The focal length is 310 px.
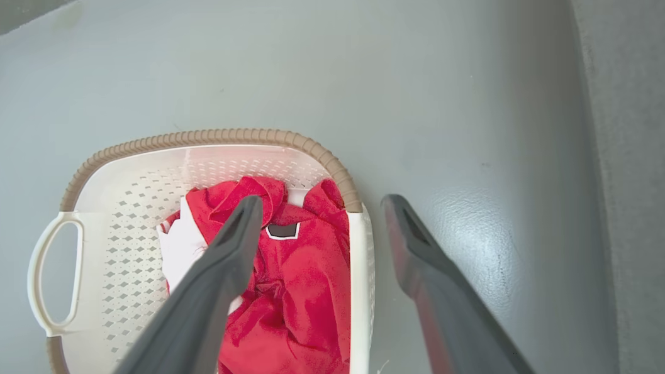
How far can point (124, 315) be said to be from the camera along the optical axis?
29.4 centimetres

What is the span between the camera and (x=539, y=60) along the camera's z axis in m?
0.293

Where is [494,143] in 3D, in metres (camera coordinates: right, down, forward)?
(0.151, -0.041, 0.296)

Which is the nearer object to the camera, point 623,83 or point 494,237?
point 623,83

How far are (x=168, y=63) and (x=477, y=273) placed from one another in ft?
1.577

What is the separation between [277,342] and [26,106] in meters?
0.694

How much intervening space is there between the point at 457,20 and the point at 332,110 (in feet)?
0.516

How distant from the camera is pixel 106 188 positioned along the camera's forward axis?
0.933 feet

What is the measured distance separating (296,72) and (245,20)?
120 millimetres

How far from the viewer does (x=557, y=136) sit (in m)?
0.280

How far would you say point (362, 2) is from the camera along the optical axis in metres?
0.356

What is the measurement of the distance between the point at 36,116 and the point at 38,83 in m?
0.072

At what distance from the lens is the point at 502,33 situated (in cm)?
30.6

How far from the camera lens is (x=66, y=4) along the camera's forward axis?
0.549 metres

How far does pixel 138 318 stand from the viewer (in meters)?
0.303

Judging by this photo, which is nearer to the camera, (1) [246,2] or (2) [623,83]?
(2) [623,83]

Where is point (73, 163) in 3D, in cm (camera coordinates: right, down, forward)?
(-42.8, -3.8, 47.4)

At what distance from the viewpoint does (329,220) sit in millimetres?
276

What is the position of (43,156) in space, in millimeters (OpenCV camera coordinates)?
(-514, -53, 503)

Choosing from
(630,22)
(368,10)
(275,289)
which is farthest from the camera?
(368,10)

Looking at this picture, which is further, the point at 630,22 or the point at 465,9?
the point at 465,9

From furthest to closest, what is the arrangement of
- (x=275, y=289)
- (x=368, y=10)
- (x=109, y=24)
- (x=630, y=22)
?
(x=109, y=24) → (x=368, y=10) → (x=275, y=289) → (x=630, y=22)

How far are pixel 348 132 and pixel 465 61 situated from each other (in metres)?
0.135
